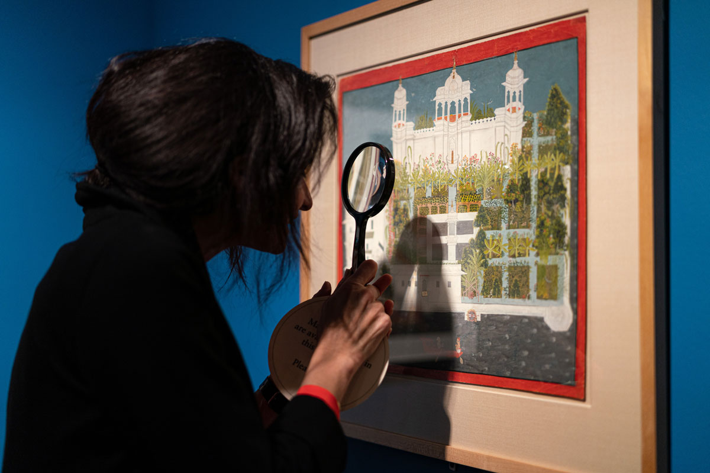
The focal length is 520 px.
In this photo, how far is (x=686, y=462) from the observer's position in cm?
69

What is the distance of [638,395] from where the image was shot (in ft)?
2.24

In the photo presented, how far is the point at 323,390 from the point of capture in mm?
610

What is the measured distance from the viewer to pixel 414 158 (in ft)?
3.00

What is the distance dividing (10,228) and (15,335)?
25 cm

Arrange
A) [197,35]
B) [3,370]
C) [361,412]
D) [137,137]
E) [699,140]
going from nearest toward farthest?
[137,137], [699,140], [361,412], [3,370], [197,35]

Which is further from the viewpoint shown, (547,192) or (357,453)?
(357,453)

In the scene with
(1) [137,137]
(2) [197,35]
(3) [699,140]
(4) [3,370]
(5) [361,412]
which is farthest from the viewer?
(2) [197,35]

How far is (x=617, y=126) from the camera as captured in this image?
710mm

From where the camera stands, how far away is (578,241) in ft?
2.42

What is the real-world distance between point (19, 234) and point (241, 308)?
21.0 inches

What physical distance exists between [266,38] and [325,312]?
78cm

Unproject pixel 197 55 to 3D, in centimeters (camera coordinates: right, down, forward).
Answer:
(-18, -21, 61)

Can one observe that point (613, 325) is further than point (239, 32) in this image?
No

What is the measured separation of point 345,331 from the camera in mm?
691

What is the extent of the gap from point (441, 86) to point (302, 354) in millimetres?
502

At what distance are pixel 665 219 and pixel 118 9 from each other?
141cm

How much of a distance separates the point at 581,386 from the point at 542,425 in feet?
0.28

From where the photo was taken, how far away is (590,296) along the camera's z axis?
0.73 metres

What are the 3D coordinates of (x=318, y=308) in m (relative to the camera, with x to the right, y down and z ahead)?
(-0.06, 0.11, 0.82)

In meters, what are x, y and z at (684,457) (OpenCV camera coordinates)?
(0.44, 0.29, 0.69)

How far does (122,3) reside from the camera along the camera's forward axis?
142 cm

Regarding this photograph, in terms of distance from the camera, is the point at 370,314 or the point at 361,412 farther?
the point at 361,412
